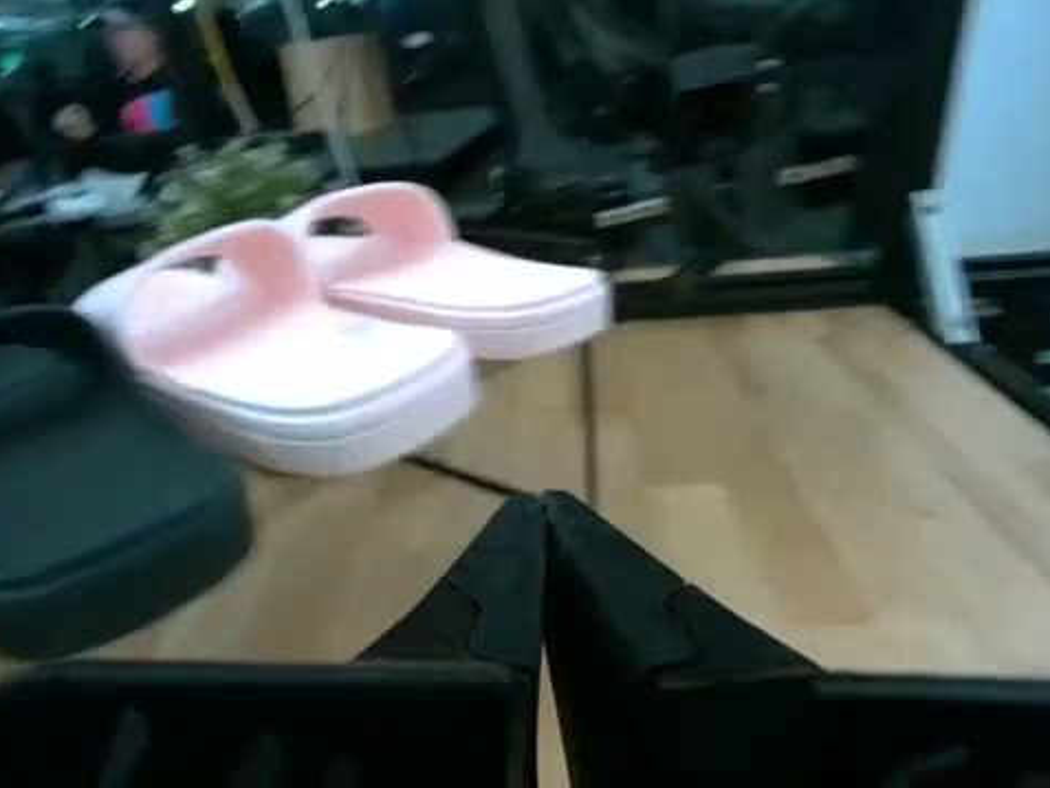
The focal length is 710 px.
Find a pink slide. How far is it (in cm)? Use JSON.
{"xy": [403, 274], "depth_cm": 37.6}
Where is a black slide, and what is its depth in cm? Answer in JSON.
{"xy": [60, 513], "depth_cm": 19.2}
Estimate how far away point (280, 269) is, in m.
0.335
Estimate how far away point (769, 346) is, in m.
0.735
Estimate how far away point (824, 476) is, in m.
0.505
